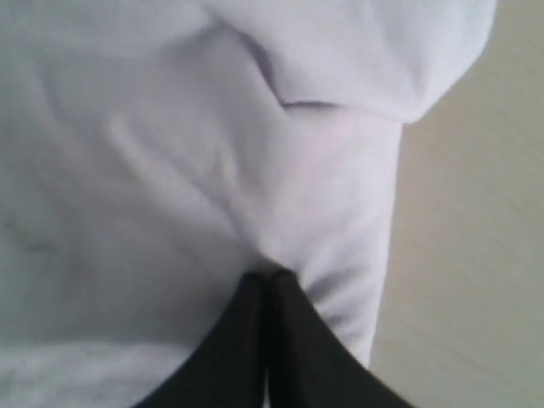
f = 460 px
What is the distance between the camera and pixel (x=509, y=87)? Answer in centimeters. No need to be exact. 12 cm, roughly.
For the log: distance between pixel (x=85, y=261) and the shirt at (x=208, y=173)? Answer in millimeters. About 39 mm apart.
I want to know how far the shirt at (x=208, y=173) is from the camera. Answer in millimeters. The camera is 113 mm from the shirt at (x=208, y=173).
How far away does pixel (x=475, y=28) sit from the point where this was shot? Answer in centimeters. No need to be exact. Maybe 11 cm.
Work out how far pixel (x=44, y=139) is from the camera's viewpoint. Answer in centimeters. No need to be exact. Roughly 11 cm.
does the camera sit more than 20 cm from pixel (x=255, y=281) no
